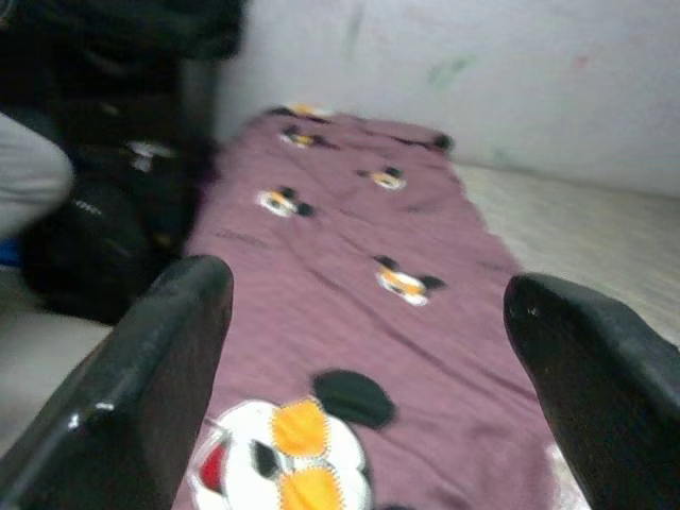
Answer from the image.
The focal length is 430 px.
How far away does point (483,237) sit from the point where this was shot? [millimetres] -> 934 millimetres.
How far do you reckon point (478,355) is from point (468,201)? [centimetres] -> About 56.1 centimetres, straight-line.
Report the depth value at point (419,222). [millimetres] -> I'd estimate 942 millimetres.
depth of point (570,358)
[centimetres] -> 7.6 centimetres from the camera.
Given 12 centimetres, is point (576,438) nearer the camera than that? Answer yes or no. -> Yes
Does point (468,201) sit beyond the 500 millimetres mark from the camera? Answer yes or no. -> Yes
